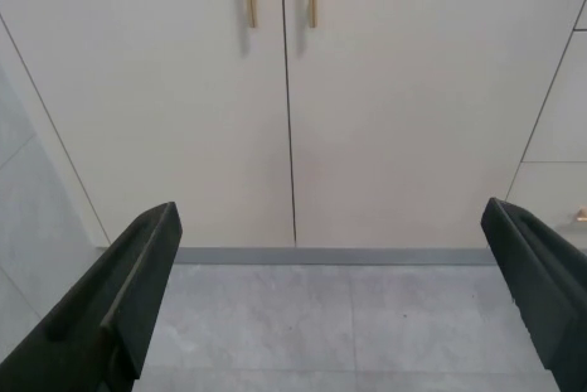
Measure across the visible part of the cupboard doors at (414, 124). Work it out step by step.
Actual size ≈ 40.5 cm
Opposite edges: (291, 124), (533, 124)
Apparent size = 533 − 291 = 242 px
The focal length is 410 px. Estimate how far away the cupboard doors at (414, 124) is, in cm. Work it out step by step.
Depth = focal length × actual size ÷ apparent size = 410 × 40.5 ÷ 242 = 68.6 cm
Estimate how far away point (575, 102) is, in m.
0.654
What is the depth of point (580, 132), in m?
0.692
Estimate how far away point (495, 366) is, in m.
0.823
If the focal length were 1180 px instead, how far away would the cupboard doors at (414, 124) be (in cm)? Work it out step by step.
Depth = focal length × actual size ÷ apparent size = 1180 × 40.5 ÷ 242 = 197.5 cm
